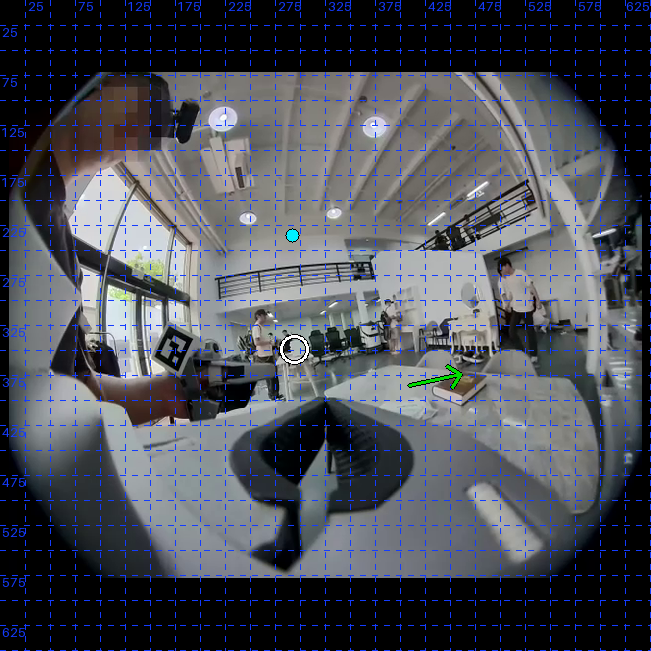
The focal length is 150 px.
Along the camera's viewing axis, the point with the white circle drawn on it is 2.55 meters out.
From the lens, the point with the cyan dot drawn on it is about 5.49 meters away.
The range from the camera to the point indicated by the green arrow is 0.57 meters.
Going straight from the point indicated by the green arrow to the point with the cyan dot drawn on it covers 6.58 meters.
